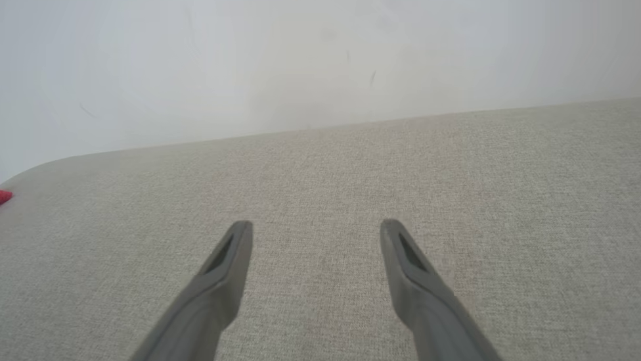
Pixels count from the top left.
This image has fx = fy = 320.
If you measured from the camera, would pixel (165, 118) or pixel (389, 56) be closer? -> pixel (389, 56)
If you measured from the camera, would pixel (23, 121) or pixel (640, 143) be closer? -> pixel (640, 143)
Could you tell me how far apart pixel (165, 118) and pixel (45, 277) really are in m? Leave out the unit. -> 0.406
Estimate the distance from the camera to pixel (45, 277). (Unit: m) Leave out the unit. -> 0.225
What is the distance between the camera and pixel (87, 264) in m? Leave out the unit. -> 0.226
I want to know how far pixel (111, 264) is from the camera. (Unit: m) Leave out the unit. -> 0.220
